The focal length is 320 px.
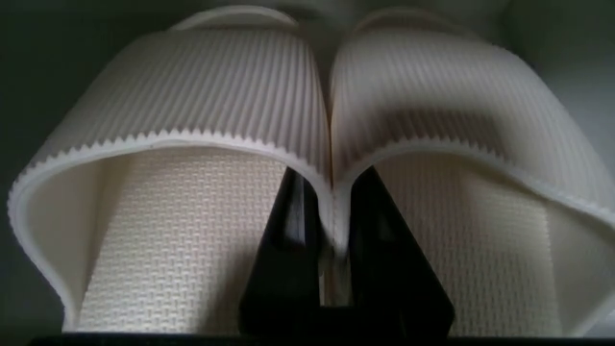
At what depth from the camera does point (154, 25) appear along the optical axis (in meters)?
0.22

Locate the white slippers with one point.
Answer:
[221, 106]
